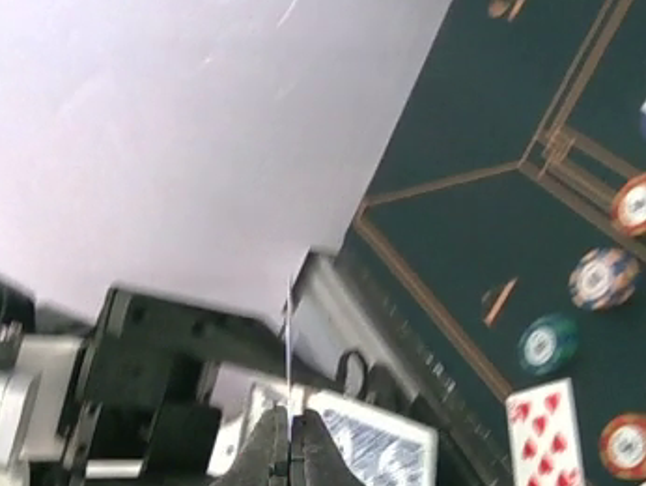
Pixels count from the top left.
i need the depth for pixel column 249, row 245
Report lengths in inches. 34.6
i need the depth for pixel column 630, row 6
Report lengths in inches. 22.2
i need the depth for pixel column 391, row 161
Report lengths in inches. 31.7
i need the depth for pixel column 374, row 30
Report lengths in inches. 31.2
